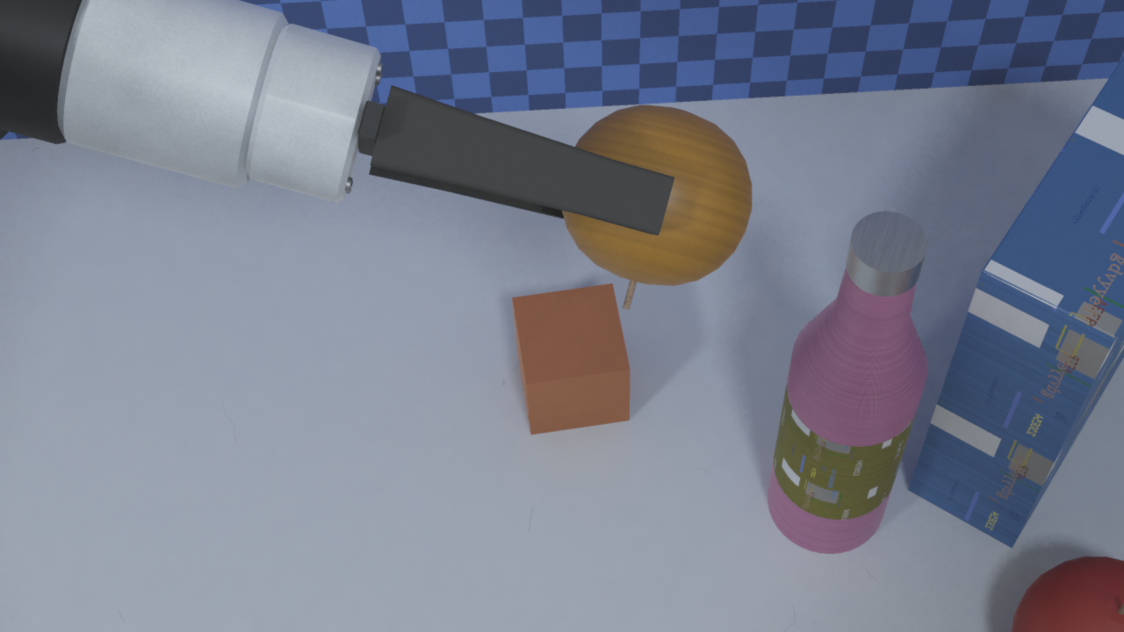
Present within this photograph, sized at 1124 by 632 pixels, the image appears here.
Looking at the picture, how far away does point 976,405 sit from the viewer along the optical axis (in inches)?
29.32

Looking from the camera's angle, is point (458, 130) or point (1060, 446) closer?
point (458, 130)

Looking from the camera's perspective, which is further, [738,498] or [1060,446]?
[738,498]

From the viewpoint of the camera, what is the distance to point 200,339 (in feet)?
2.96

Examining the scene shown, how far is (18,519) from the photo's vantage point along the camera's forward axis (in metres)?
0.85

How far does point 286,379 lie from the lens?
2.910 feet

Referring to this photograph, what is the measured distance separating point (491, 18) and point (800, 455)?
1.051ft

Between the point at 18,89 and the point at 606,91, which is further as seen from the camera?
the point at 606,91

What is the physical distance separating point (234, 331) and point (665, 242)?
424 millimetres

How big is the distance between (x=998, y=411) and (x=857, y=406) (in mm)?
80

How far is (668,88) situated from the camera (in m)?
0.97

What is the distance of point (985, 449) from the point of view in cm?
76.8

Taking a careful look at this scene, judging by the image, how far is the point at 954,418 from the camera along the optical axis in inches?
30.07

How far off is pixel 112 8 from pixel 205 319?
1.340 ft

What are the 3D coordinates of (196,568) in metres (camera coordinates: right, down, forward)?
(-0.186, 0.129, 0.828)

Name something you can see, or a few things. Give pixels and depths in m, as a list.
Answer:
- bottle (852, 394): 0.698 m

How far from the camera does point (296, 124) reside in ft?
1.68

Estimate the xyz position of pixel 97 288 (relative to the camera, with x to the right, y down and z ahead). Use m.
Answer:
(-0.264, -0.016, 0.923)
